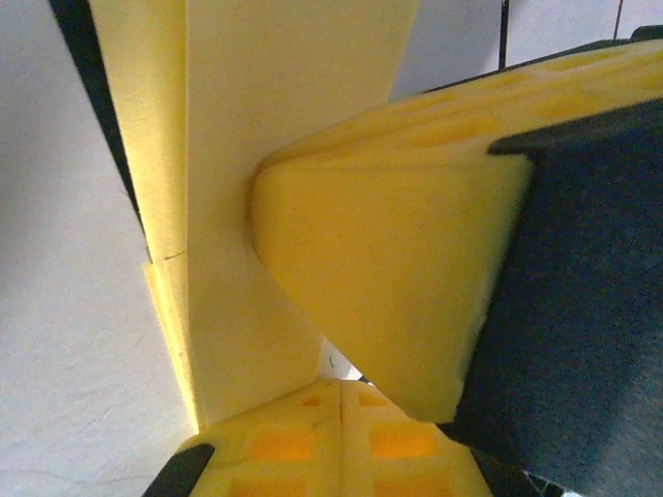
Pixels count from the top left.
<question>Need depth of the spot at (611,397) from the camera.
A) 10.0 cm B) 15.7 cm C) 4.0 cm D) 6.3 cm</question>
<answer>C</answer>
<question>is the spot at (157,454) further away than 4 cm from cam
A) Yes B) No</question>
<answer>A</answer>
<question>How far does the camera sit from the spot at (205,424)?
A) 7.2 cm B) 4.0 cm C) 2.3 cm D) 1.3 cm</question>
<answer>A</answer>
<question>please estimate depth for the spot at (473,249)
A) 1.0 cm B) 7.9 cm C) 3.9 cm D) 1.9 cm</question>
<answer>C</answer>
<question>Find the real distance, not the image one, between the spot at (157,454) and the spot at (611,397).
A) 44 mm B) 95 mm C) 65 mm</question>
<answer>C</answer>
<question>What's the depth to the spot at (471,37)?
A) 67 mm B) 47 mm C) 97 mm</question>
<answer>C</answer>
